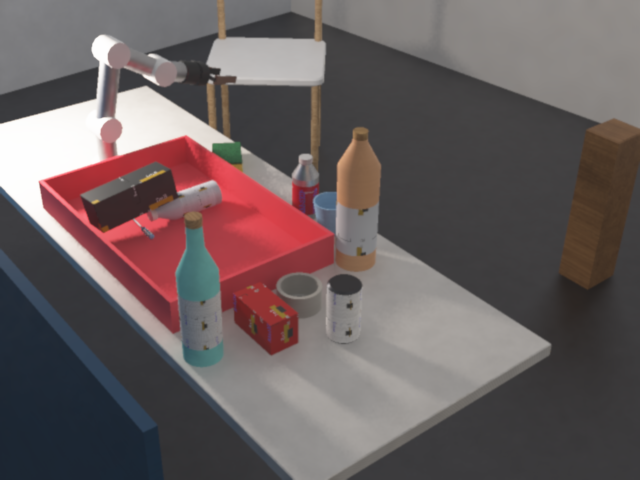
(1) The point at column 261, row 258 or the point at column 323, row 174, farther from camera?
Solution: The point at column 323, row 174
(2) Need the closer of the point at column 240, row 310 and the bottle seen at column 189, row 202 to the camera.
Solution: The point at column 240, row 310
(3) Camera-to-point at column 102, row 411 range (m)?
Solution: 1.20m
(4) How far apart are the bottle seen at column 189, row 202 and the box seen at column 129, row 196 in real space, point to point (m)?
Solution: 0.15m
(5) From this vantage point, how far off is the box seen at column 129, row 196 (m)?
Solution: 1.94m
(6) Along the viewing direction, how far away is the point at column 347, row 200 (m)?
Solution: 1.81m
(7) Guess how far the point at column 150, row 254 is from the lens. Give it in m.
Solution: 1.94m
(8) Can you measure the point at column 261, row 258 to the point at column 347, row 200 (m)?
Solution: 0.25m
